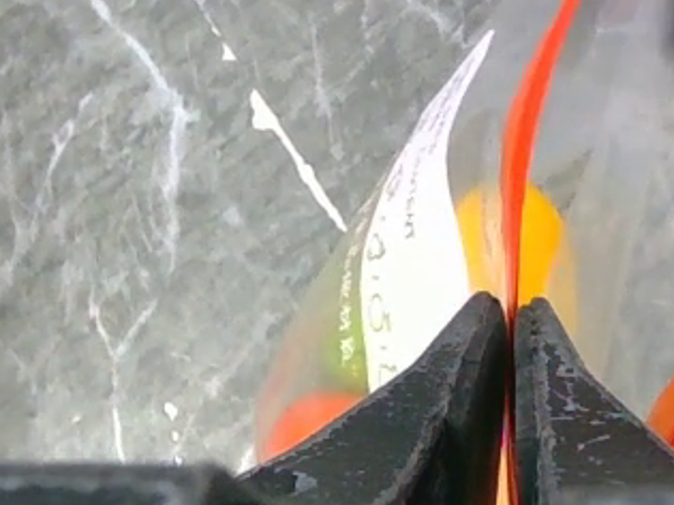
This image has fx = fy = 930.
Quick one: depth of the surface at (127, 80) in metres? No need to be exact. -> Roughly 0.46 m
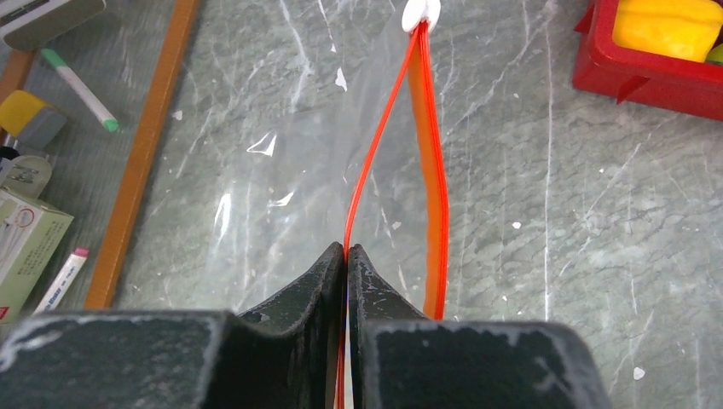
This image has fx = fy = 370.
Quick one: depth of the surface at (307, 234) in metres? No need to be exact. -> Roughly 0.36 m
